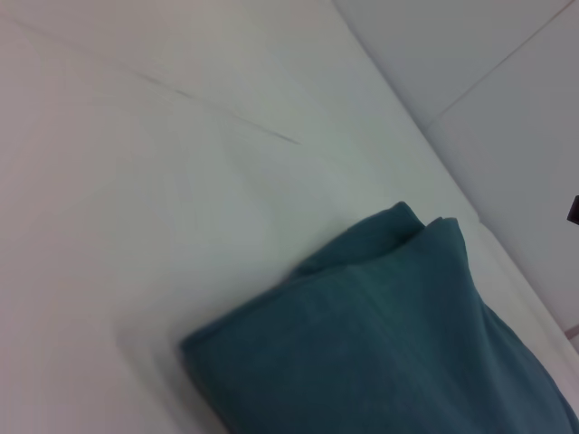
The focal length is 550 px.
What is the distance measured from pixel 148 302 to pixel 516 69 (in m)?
0.749

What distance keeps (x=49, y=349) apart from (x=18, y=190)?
7.0 centimetres

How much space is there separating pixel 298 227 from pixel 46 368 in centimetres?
21.6

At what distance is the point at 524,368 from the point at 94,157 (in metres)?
0.257

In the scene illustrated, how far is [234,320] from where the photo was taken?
0.231 meters

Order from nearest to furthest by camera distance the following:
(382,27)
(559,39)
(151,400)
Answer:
(151,400) → (559,39) → (382,27)

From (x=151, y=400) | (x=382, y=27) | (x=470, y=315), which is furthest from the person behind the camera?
(x=382, y=27)

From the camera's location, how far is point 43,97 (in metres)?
0.269

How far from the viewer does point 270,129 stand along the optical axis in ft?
1.474

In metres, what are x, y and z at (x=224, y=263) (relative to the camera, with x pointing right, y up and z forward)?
(-0.030, -0.022, 0.286)

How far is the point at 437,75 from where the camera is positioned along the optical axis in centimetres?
89.5

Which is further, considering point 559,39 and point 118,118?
point 559,39

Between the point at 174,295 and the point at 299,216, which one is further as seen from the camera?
the point at 299,216

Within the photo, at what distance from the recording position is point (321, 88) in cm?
63.7

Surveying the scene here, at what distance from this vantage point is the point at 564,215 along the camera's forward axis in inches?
29.18

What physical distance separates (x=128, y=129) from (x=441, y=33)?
73.4cm

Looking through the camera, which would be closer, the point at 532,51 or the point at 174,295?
the point at 174,295

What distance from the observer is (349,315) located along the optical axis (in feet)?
0.851

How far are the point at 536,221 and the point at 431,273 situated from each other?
0.510m

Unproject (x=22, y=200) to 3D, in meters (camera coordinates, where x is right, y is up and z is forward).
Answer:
(-0.103, 0.008, 0.219)

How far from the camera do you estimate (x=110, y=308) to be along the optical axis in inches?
8.47

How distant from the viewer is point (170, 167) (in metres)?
0.308

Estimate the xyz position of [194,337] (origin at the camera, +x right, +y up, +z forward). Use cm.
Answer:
(-3.7, -4.9, 22.9)
